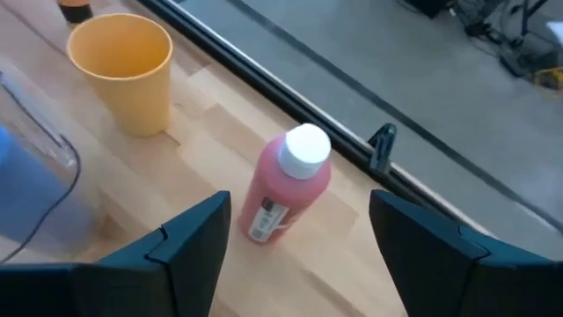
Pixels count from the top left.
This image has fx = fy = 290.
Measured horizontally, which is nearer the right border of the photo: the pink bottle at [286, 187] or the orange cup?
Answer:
The pink bottle.
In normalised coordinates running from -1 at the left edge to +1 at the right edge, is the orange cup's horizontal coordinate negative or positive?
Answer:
Negative.
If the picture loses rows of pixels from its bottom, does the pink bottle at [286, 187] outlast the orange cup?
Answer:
No.
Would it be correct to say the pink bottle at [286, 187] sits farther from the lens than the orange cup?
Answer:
No.
